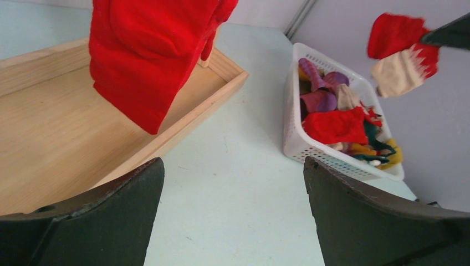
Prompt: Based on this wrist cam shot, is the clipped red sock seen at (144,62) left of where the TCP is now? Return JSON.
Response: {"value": true}

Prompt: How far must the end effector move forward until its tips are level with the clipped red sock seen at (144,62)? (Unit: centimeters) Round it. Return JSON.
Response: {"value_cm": 9}

